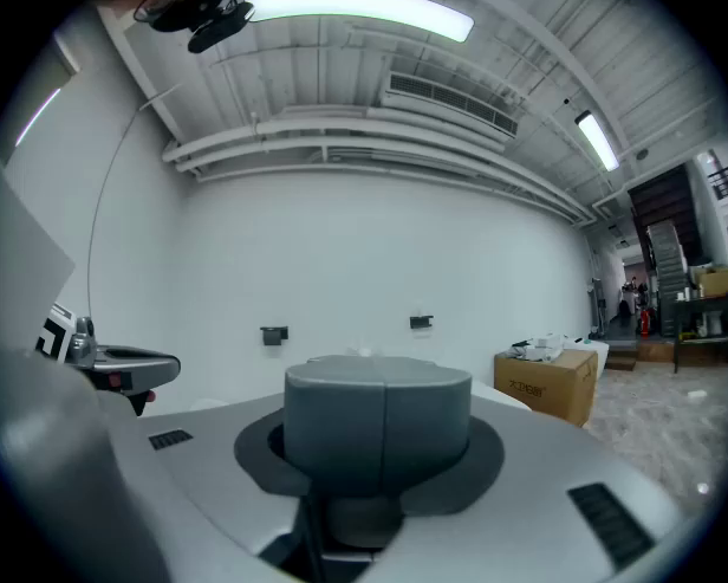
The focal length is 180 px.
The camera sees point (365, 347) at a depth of 130.3 centimeters.
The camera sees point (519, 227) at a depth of 171.4 centimeters.
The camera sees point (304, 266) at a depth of 131.7 centimeters.
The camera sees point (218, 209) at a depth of 126.7 centimeters.
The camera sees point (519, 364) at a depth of 112.8 centimeters.
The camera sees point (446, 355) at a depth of 138.1 centimeters.
